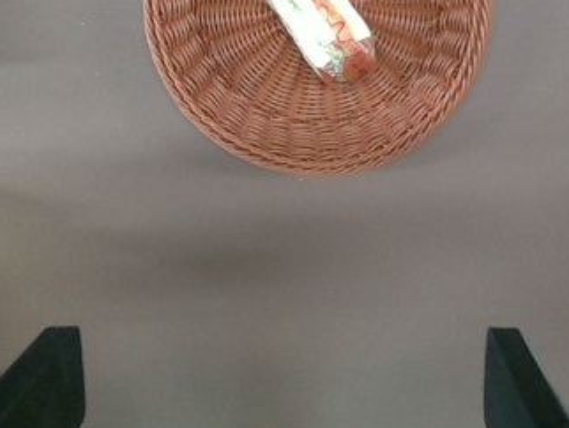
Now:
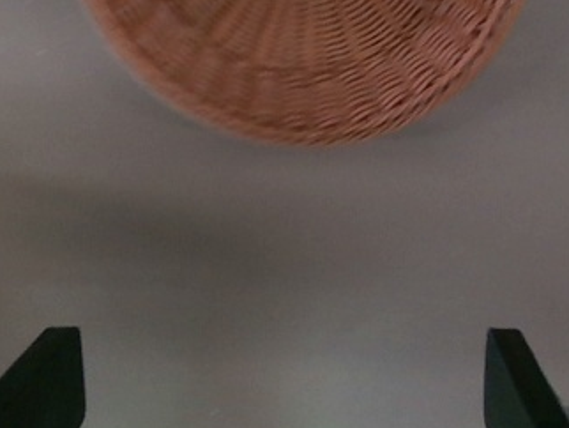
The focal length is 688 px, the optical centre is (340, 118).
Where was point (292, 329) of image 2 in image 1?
[331, 345]
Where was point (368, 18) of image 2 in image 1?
[372, 75]
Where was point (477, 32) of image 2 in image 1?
[455, 74]
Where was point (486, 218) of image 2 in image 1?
[481, 229]
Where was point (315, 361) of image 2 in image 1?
[353, 373]
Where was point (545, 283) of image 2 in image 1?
[536, 281]
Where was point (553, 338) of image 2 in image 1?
[550, 330]
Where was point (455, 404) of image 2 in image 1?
[475, 401]
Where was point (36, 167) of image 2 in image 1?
[114, 221]
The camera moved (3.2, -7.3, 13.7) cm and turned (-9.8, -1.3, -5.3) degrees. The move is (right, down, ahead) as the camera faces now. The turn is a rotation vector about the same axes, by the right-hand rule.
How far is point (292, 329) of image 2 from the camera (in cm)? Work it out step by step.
Match in image 1: (331, 345)
Lens distortion: small
With the camera's turn undone = (331, 345) rotated by (9.8, 1.3, 5.3) degrees = (332, 219)
Disparity in y = 219 − 329 = -110 px
Pixels from centre = 219 − 118 = 101 px
Depth = (focal length × move down − pixels from centre × move ahead) ÷ disparity = (688 × (-7.3) − 101 × 13.7) ÷ (-110) = (-5022.4 − 1383.7) ÷ (-110) = -6406.1 ÷ (-110) = 58.2 cm
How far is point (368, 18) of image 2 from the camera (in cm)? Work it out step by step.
Match in image 1: (372, 75)
Lens distortion: small
With the camera's turn undone = (372, 75) rotated by (9.8, 1.3, 5.3) degrees = (398, -42)
Disparity in y = -42 − 18 = -60 px
Pixels from centre = -42 − 118 = -160 px
Depth = (focal length × move down − pixels from centre × move ahead) ÷ disparity = (688 × (-7.3) − (-160) × 13.7) ÷ (-60) = (-5022.4 − (-2192)) ÷ (-60) = -2830.4 ÷ (-60) = 47.2 cm
